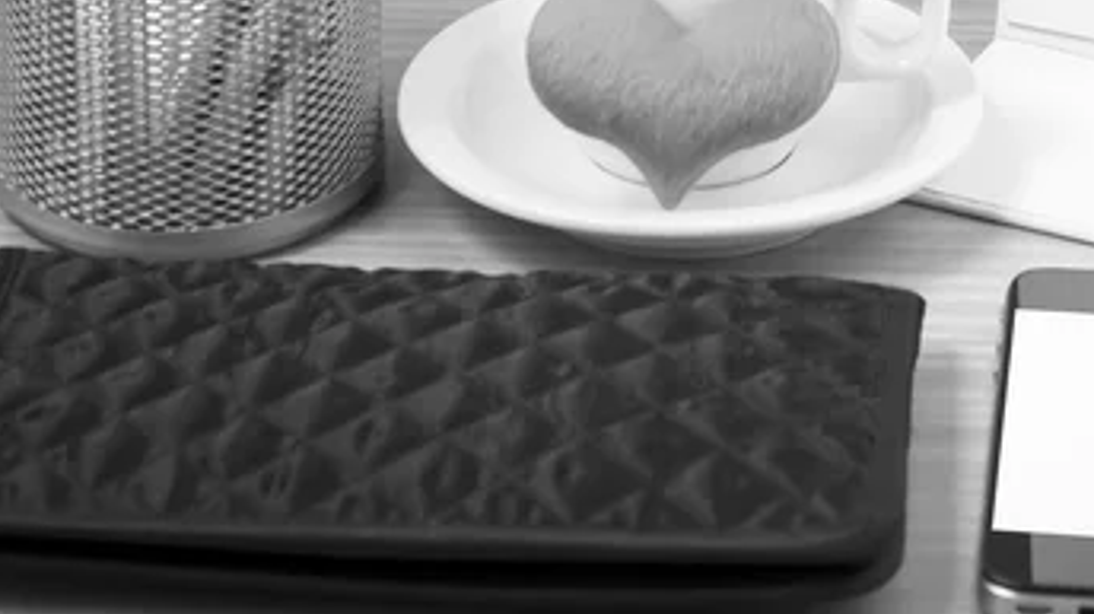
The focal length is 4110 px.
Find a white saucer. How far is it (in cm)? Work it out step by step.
Location: (609, 211)
Edges: (399, 122), (952, 160)
Size in pixels = √((952 − 399)² + (160 − 122)²) = 554 px
Actual size ≈ 12.1 cm
Depth = focal length × actual size / size in pixels = 4110 × 12.1 / 554 = 89.8 cm
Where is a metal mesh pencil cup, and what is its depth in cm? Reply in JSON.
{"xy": [179, 65], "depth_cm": 85.1}
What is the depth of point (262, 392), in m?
0.797
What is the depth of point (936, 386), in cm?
83.7
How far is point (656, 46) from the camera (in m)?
0.858
